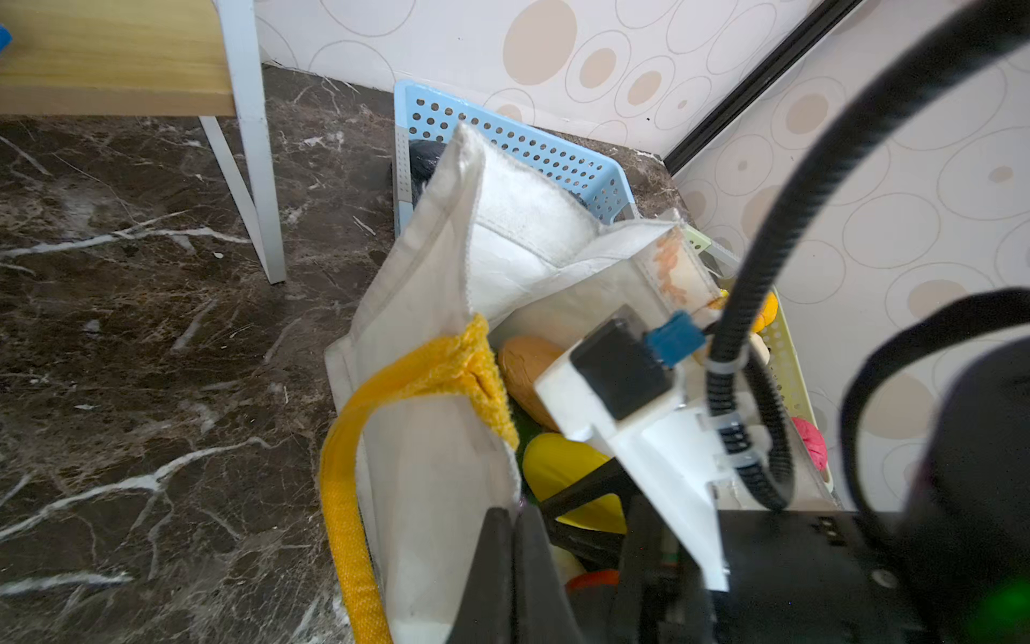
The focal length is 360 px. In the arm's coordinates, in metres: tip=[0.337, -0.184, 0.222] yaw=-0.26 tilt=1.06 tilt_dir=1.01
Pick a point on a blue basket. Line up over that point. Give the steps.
Blue basket: pixel (431, 112)
Spot straight below the gripper: (370, 539)
Error right in the picture ≈ -0.014 m (measured in the arm's xy plane; from this camera angle, the point appears right of the landing spot)
Error up in the picture ≈ 0.369 m
Picture right, in the arm's axes = (cos(yaw), sin(yaw)) = (cos(-0.26), sin(-0.26)) = (0.966, -0.257)
Picture up, in the arm's axes = (-sin(yaw), cos(yaw)) = (0.257, 0.966)
Move = error right * picture right + error up * picture up = -0.014 * (0.966, -0.257) + 0.369 * (0.257, 0.966) = (0.081, 0.360) m
Goal = tip + move = (0.337, -0.184) + (0.081, 0.360) = (0.418, 0.176) m
Distance to move = sqrt(0.081^2 + 0.360^2) = 0.369 m
Already lined up (within 0.02 m)? 0.369 >= 0.02, so no
